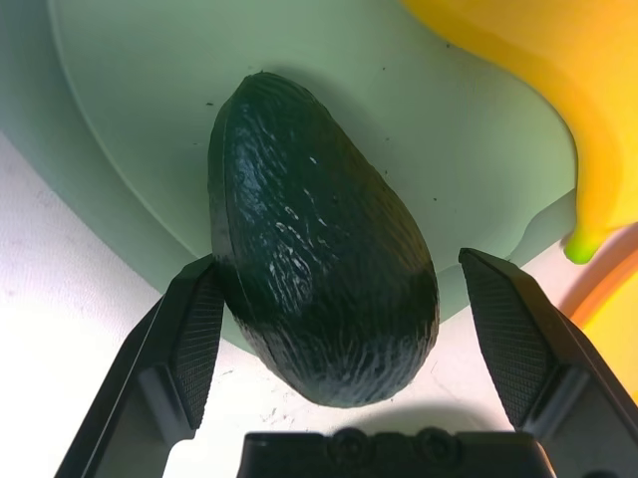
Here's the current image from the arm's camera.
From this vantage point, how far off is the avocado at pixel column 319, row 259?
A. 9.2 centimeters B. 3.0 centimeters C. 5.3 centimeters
A.

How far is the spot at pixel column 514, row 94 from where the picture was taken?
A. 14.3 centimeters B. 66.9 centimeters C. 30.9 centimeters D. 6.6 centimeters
A.

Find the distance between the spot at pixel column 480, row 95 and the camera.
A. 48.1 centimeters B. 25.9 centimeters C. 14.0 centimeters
C.

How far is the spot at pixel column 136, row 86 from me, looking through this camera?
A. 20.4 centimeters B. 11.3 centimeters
B.

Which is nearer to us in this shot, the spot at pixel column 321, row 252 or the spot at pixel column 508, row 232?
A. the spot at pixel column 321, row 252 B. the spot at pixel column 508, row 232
A.

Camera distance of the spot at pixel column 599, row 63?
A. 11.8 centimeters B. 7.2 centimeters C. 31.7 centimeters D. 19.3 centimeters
A.

